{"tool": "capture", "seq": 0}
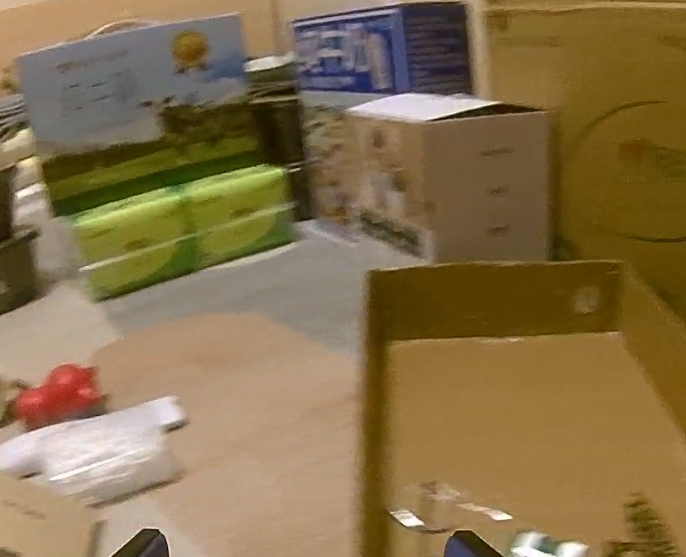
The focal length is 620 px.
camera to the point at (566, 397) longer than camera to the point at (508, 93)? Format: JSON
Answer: {"result": false}
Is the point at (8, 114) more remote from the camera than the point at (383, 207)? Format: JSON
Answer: {"result": true}
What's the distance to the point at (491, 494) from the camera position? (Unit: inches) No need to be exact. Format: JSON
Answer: {"result_in": 13}
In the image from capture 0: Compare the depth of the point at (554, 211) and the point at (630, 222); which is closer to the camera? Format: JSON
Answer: {"result": "point at (630, 222)"}
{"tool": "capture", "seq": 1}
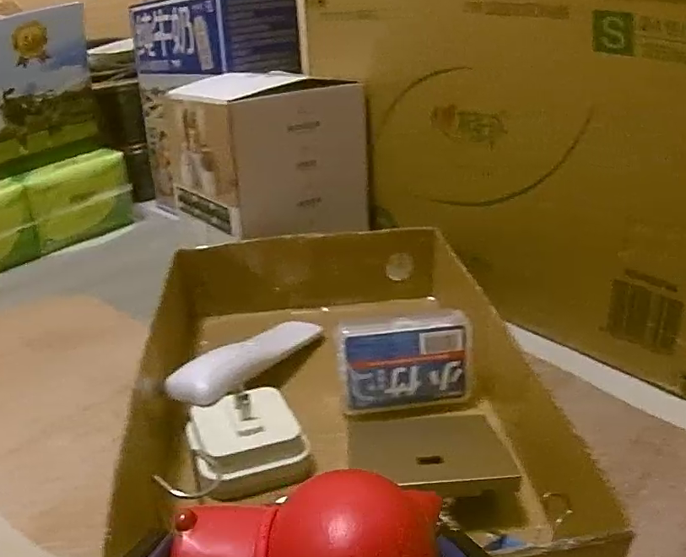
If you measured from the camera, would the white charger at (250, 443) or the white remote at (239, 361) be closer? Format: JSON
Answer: {"result": "white charger"}
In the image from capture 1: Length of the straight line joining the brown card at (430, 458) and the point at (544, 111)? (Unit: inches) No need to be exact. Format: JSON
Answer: {"result_in": 10}
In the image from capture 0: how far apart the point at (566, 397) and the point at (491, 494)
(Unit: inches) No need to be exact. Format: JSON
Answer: {"result_in": 5}
